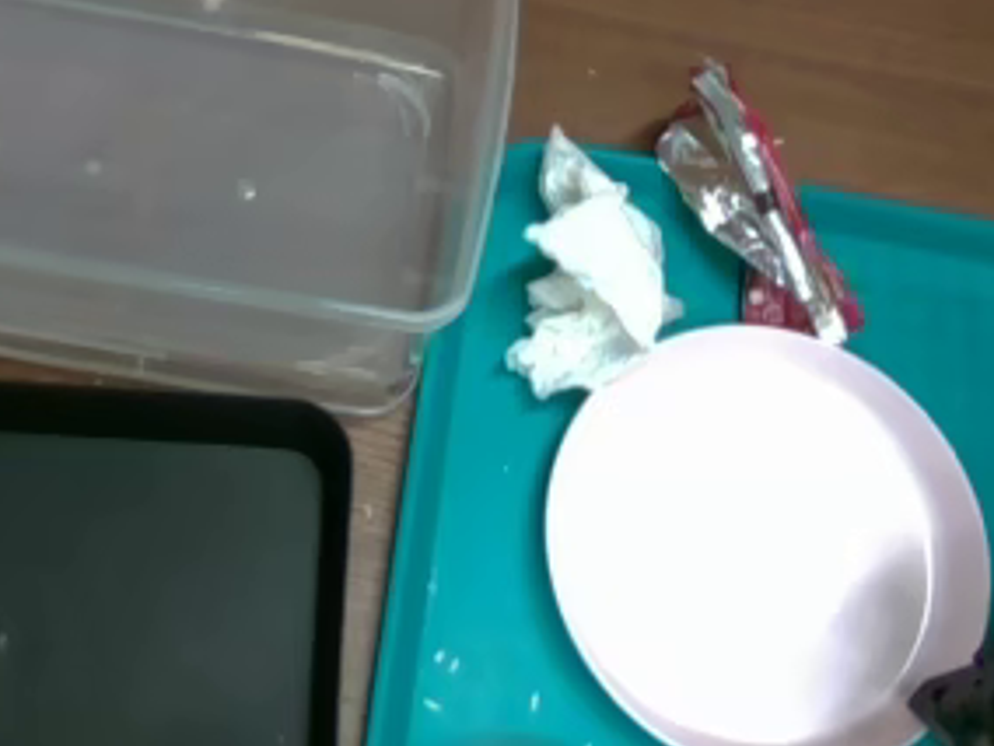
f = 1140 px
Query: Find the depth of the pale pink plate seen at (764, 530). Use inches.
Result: 18.9 in or so.
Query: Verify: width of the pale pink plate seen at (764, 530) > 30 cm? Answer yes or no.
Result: no
